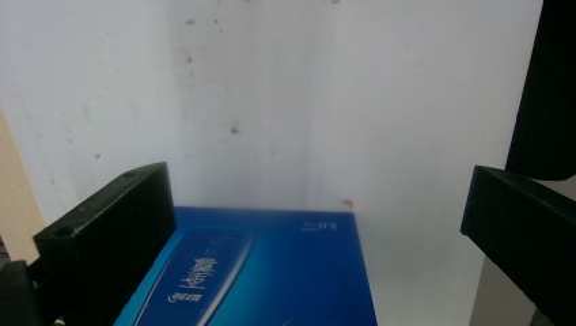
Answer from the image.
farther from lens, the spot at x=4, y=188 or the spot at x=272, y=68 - the spot at x=4, y=188
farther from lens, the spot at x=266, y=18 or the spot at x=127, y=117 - the spot at x=127, y=117
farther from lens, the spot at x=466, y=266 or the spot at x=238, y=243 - the spot at x=466, y=266
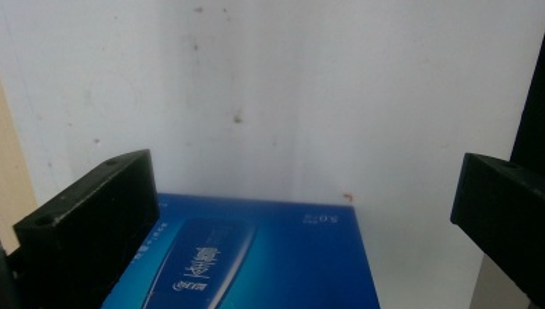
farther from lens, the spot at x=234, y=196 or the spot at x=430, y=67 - the spot at x=234, y=196
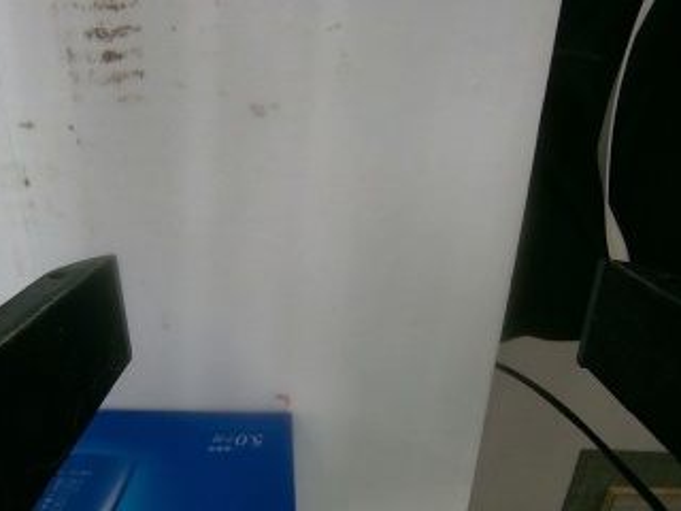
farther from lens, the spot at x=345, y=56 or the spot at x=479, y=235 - the spot at x=479, y=235
